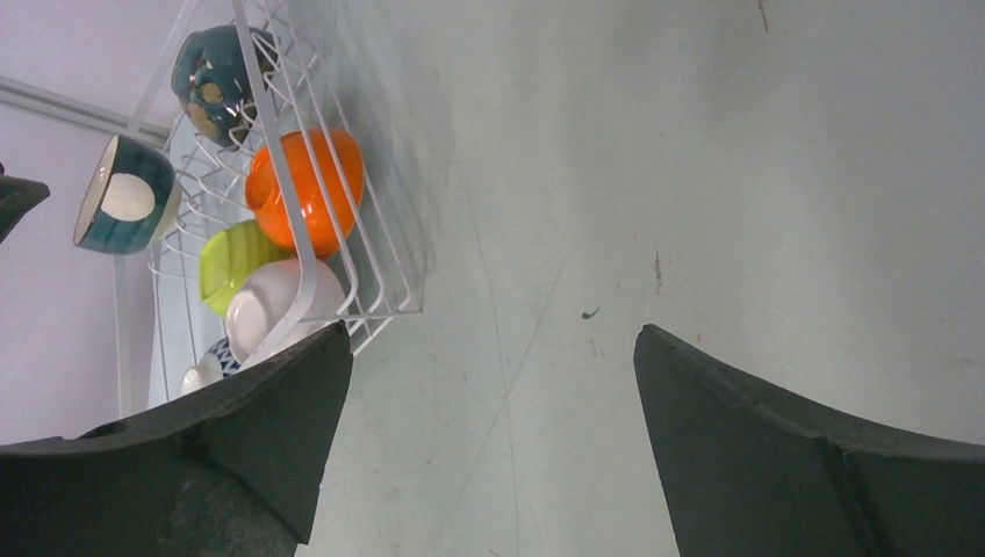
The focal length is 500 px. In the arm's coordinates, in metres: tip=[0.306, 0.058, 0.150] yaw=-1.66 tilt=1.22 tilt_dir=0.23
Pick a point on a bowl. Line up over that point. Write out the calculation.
Bowl: at (131, 202)
Going straight down, the gripper lands at: (674, 355)
Gap right in the picture: about -0.412 m
Gap up in the picture: about 0.141 m
Picture right, in the arm's axes = (cos(yaw), sin(yaw)) = (cos(-1.66), sin(-1.66)) = (-0.089, -0.996)
Picture up, in the arm's axes = (-sin(yaw), cos(yaw)) = (0.996, -0.089)
Move = gap right * picture right + gap up * picture up = -0.412 * (-0.089, -0.996) + 0.141 * (0.996, -0.089) = (0.177, 0.398) m
Target = tip + move = (0.306, 0.058) + (0.177, 0.398) = (0.483, 0.456) m
Length of the move = sqrt(0.177^2 + 0.398^2) = 0.436 m
Lined up before moving (within 0.02 m)? 0.436 >= 0.02, so no
